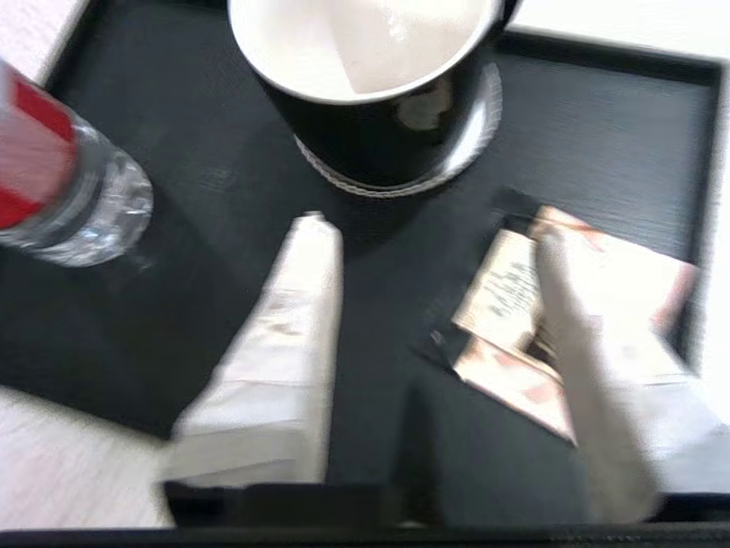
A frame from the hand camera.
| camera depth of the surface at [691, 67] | 220mm. |
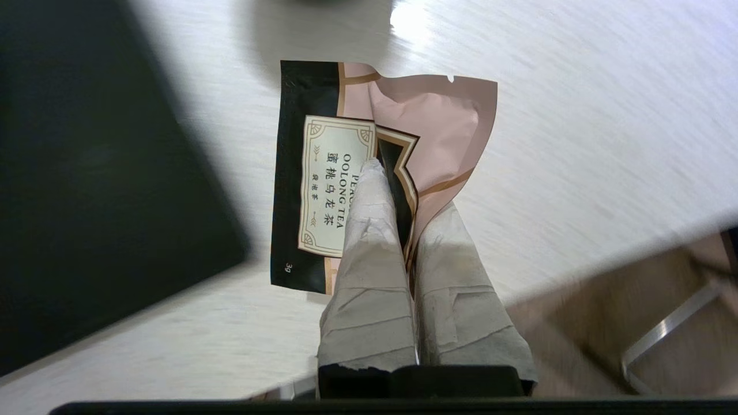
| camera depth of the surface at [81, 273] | 218mm. |
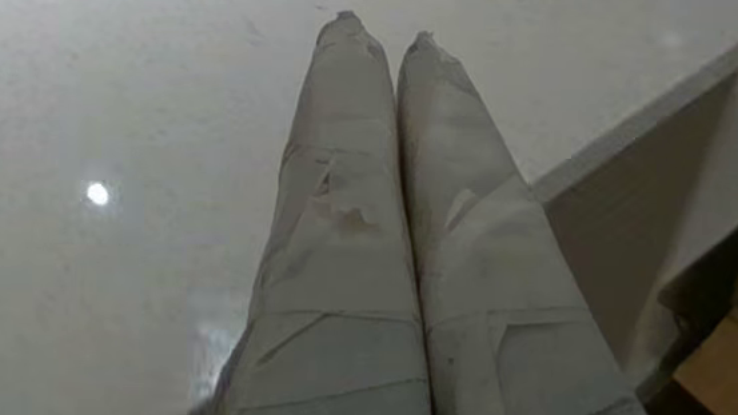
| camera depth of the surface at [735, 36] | 636mm. |
